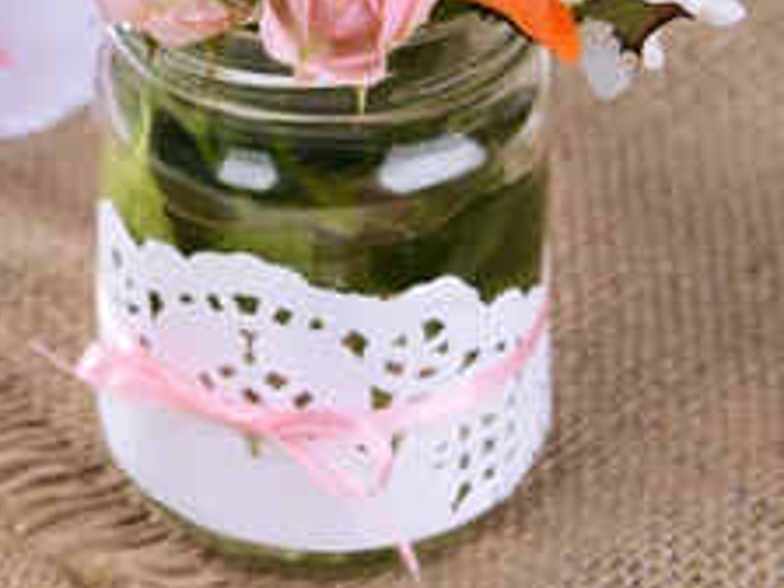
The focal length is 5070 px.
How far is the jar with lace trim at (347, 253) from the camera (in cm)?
81.9
